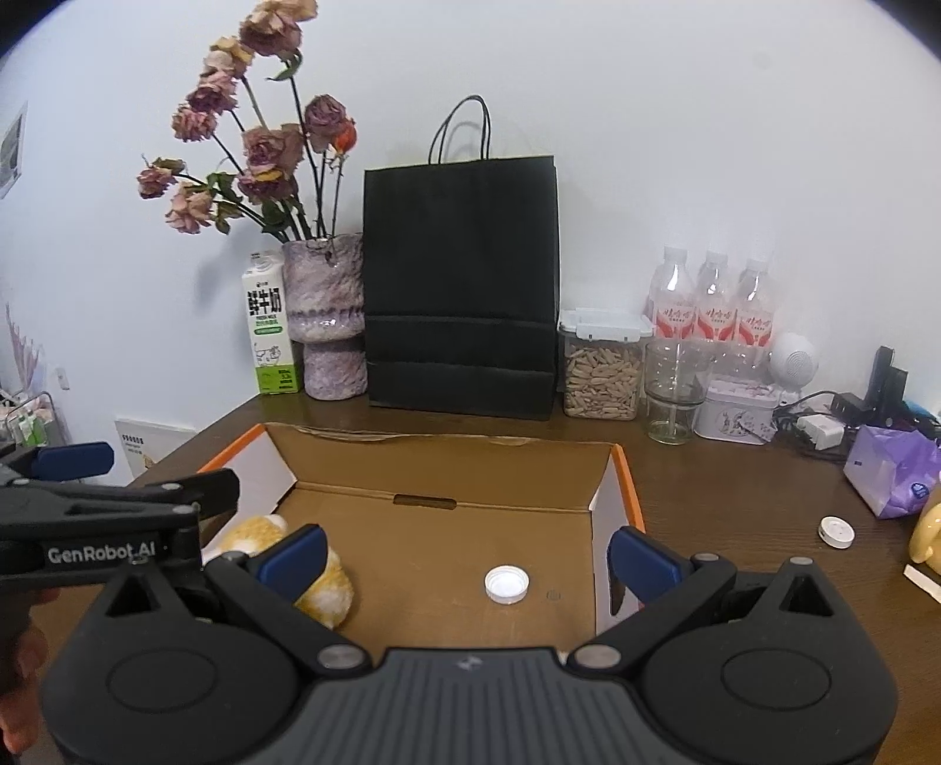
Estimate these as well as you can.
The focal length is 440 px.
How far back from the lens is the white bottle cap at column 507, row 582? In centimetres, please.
Approximately 28.8 cm.

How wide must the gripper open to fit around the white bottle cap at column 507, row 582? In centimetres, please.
Approximately 3.0 cm.

